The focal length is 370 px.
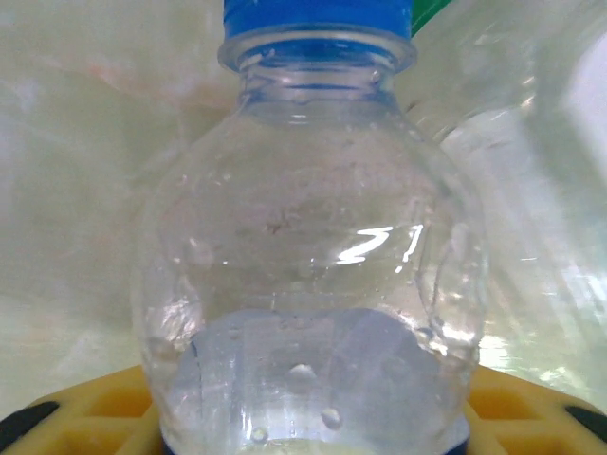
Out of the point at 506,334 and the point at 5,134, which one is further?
the point at 506,334

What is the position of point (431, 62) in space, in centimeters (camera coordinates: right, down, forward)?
(4.2, -5.4, 12.1)

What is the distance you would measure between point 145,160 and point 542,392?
121 mm

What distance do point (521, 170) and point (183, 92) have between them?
116mm

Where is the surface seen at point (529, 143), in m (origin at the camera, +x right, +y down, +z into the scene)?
(0.078, -0.029, 0.127)

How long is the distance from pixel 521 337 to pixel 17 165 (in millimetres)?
182

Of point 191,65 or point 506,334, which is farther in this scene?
point 506,334

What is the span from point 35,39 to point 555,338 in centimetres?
20.3

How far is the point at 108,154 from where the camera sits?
11.7cm

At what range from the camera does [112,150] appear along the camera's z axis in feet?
0.38

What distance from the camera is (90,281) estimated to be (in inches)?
4.82

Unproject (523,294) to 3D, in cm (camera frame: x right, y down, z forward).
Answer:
(8.0, 2.5, 13.5)

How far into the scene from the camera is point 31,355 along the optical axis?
0.12 meters

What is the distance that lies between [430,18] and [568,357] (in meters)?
0.13

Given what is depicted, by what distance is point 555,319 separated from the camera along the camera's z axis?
138 millimetres

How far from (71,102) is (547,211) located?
0.16m

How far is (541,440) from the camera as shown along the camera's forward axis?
0.06m

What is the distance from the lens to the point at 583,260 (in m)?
0.14

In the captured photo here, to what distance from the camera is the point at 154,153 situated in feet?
0.39

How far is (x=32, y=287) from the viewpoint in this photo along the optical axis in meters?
0.12
